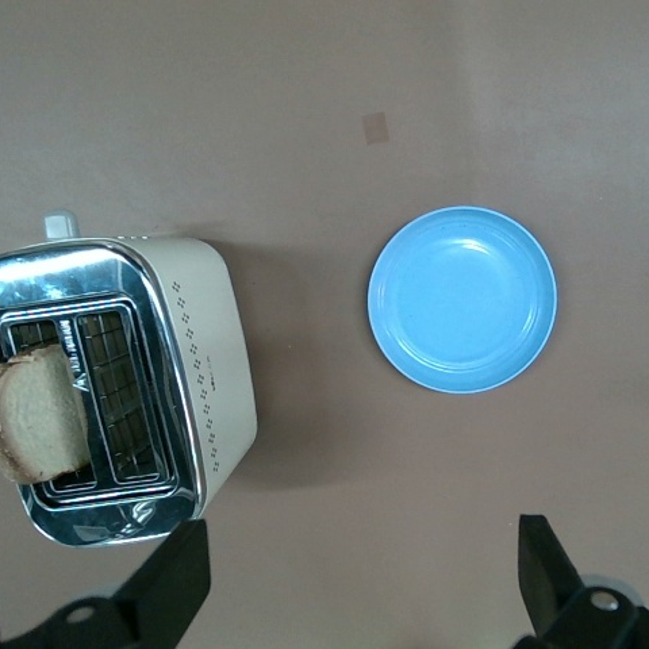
(1) Which of the image's two halves, right or left, should you print if you want the toaster in the print?
A) left
B) right
Solution: A
(2) Suppose a half-photo thumbnail must include the toaster. Which half, right or left, should it show?
A) left
B) right
Solution: A
